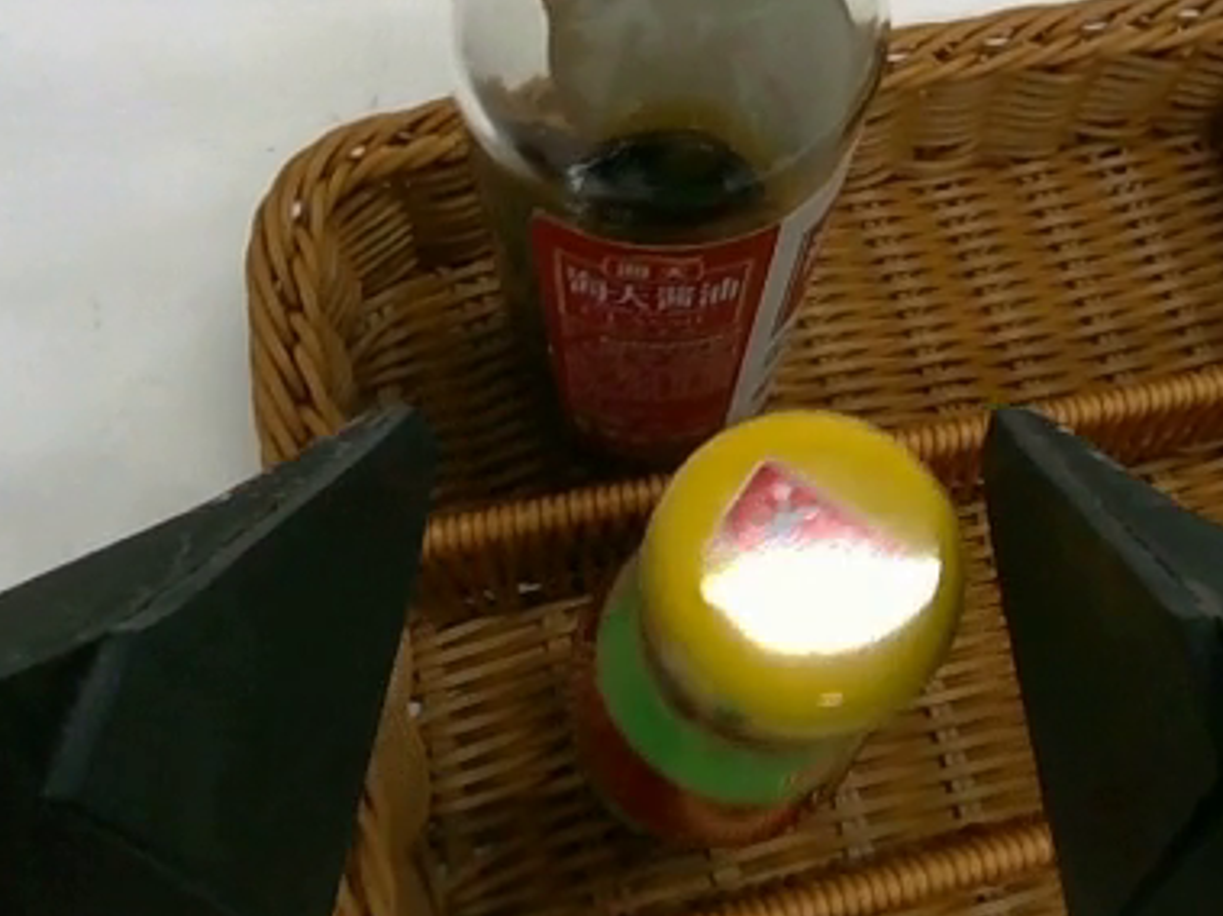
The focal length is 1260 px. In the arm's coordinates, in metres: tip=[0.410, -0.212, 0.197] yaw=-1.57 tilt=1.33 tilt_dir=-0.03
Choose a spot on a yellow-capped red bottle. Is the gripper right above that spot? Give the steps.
Yellow-capped red bottle: pixel (759, 620)
Spot straight below the gripper: (701, 438)
Error right in the image ≈ 0.005 m
Error up in the image ≈ -0.025 m
Image right, in the arm's axes = (cos(yaw), sin(yaw)) = (cos(-1.57), sin(-1.57)) = (0.001, -1.000)
Image up, in the arm's axes = (-sin(yaw), cos(yaw)) = (1.000, 0.001)
Move = error right × image right + error up × image up = 0.005 × (0.001, -1.000) + (-0.025) × (1.000, 0.001) = (-0.025, -0.005) m
New position = tip + move = (0.410, -0.212) + (-0.025, -0.005) = (0.385, -0.217) m
Length of the move = √((-0.025)² + (-0.005)²) = 0.025 m
Lined up (within 0.02 m)? 0.025 ≥ 0.02, so no
